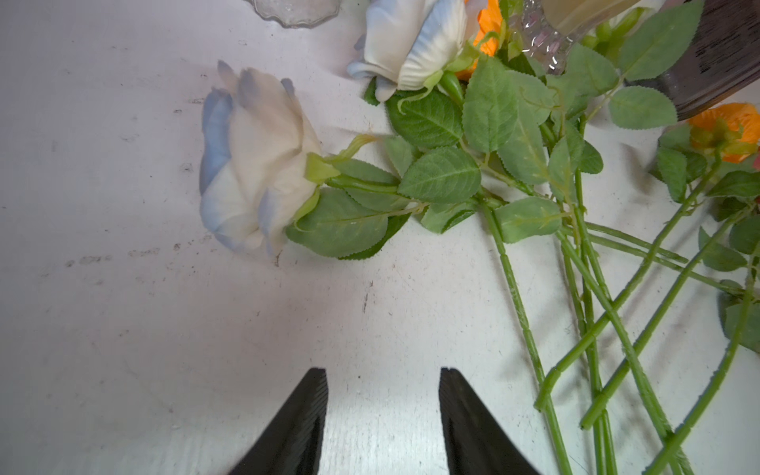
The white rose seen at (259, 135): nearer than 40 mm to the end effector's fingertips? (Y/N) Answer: N.
